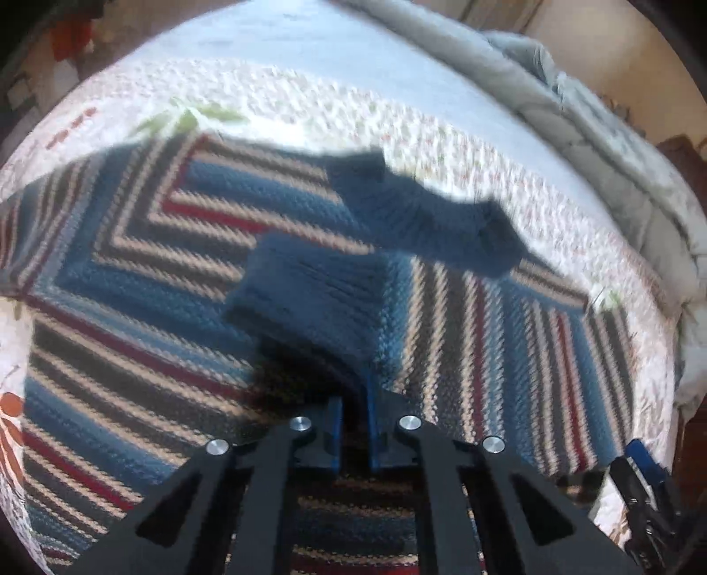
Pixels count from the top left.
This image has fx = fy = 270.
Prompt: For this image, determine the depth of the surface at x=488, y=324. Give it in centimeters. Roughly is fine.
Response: 18 centimeters

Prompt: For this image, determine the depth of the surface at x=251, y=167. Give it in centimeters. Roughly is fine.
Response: 18 centimeters

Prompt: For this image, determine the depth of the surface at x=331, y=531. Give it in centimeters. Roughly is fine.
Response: 10 centimeters

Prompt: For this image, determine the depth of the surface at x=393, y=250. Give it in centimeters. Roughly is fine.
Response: 18 centimeters

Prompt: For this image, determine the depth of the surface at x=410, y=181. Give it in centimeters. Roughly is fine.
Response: 22 centimeters

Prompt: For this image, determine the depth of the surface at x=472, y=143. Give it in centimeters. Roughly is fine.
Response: 30 centimeters

